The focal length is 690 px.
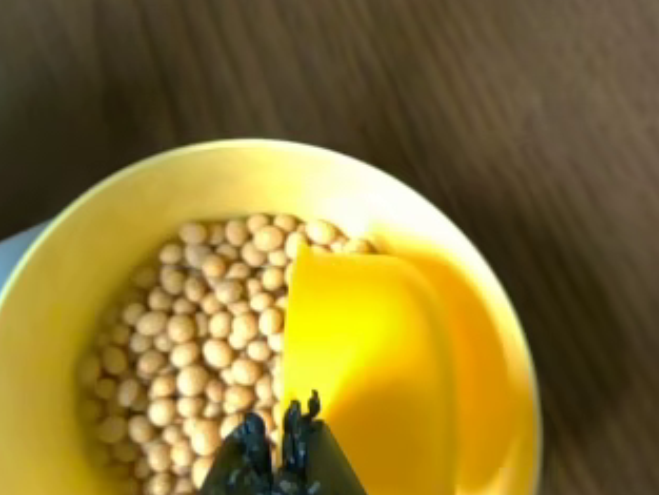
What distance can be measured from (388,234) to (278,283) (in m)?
0.031

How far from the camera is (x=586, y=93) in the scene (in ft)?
0.782

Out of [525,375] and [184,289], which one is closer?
[525,375]

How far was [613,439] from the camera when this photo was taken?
0.743ft

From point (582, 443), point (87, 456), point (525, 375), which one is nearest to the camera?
point (525, 375)

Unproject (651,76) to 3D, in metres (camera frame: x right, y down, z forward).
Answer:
(0.107, -0.057, 0.239)

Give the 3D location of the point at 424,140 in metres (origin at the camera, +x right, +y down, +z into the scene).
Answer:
(0.031, -0.036, 0.236)

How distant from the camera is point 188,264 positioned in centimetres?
17.9

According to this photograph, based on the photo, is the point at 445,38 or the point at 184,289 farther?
the point at 445,38

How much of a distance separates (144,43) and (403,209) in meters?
0.135

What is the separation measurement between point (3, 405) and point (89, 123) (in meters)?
0.118

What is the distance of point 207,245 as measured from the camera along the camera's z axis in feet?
0.588

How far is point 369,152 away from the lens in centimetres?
23.6

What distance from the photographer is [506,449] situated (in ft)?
0.486

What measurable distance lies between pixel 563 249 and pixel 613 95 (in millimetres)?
55

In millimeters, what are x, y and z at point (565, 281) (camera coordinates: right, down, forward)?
(76, 11, 232)

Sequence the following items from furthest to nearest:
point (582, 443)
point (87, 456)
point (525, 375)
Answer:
point (582, 443)
point (87, 456)
point (525, 375)

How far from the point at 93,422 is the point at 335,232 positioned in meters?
0.082

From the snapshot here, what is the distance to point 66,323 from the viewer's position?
167 millimetres

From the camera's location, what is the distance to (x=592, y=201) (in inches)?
9.23

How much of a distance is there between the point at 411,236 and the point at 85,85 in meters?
0.143

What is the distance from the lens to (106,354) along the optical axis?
7.01 inches

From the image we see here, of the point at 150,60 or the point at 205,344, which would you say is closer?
the point at 205,344
